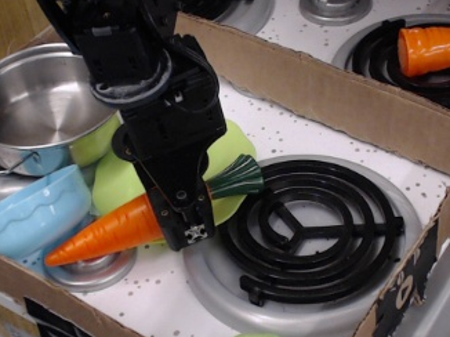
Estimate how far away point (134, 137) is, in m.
0.39
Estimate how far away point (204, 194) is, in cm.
40.8
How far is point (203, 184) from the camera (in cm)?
41.3
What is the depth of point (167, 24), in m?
0.37
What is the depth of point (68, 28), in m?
0.36
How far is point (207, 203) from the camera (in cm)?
41.2
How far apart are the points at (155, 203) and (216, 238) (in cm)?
4.6
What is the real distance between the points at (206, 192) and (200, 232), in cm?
2.1
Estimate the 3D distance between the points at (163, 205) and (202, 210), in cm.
2.0
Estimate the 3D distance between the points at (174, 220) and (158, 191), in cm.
6.5
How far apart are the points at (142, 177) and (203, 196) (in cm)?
6.5
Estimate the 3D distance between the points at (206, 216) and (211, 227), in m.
0.02
